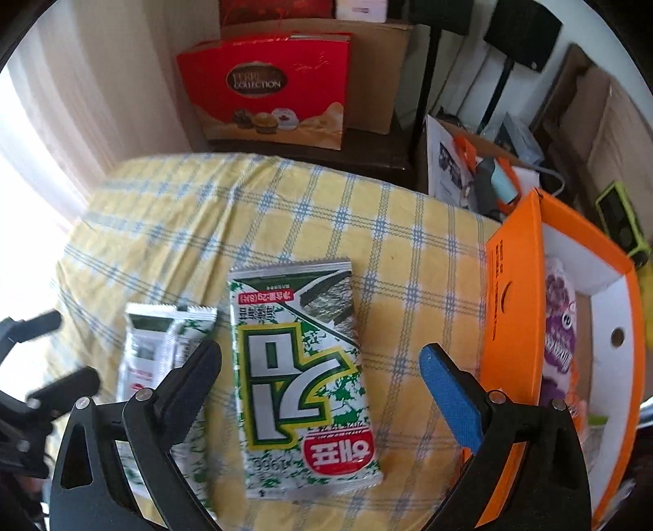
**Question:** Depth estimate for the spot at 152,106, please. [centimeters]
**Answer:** 26.3 centimeters.

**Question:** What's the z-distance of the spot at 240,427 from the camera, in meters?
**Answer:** 0.109 meters.

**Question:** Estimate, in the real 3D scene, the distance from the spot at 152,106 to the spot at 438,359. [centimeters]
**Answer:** 46.1 centimeters.

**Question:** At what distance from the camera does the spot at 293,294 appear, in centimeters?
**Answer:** 14.2 centimeters.

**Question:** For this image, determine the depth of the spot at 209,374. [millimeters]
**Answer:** 94 millimeters.

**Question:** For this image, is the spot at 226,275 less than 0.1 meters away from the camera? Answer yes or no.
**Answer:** No.

